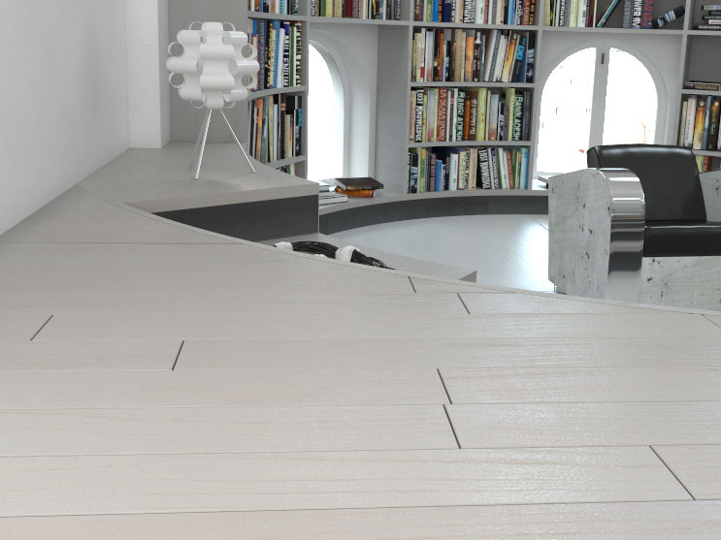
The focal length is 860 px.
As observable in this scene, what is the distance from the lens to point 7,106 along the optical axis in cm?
211

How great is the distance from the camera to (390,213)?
219 inches

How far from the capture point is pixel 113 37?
128 inches

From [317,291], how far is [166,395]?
21.2 inches

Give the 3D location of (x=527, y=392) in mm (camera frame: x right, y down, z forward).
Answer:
(242, 177, 1254)

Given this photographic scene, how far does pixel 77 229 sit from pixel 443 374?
123cm

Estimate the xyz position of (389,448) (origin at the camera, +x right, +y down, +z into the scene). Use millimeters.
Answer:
(36, 220, 1080)

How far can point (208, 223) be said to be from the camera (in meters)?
2.69

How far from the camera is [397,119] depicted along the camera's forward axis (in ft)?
18.2

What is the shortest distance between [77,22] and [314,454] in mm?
2135

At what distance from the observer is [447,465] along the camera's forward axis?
1.04 m

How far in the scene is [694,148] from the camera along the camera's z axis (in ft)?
18.3

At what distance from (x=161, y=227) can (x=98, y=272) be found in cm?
43

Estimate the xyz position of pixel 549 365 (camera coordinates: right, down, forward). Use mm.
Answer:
(298, 149, 1357)

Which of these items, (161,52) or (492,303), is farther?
(161,52)

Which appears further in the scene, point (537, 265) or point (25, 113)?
point (537, 265)

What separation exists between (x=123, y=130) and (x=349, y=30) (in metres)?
2.36

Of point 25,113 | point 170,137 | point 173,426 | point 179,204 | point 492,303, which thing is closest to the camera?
point 173,426

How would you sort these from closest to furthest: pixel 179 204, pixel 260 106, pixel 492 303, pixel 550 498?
1. pixel 550 498
2. pixel 492 303
3. pixel 179 204
4. pixel 260 106

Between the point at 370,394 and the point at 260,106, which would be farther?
the point at 260,106

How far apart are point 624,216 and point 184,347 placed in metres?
2.53

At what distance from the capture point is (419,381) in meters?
1.28

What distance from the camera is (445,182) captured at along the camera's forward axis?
5777 mm
